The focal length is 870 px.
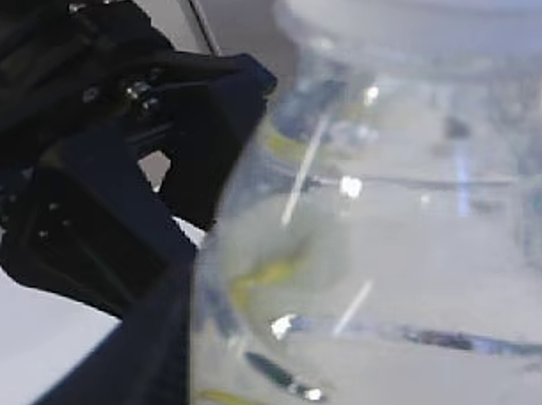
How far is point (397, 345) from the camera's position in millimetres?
99

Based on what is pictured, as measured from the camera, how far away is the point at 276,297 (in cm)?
10.5

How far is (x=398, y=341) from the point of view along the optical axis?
0.099 m

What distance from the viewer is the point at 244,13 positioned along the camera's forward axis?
1.491m

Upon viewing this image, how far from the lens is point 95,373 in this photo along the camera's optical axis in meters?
0.092

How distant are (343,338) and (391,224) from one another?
0.046 feet

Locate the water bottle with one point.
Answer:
(406, 238)

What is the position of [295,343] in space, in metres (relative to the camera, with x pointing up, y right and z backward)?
(-0.016, 0.003, -0.102)

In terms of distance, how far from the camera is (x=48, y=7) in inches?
11.24

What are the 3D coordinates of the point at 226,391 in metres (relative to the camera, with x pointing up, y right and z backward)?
(-0.021, -0.005, -0.104)

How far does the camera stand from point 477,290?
0.100 metres

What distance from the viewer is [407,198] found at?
0.104 meters
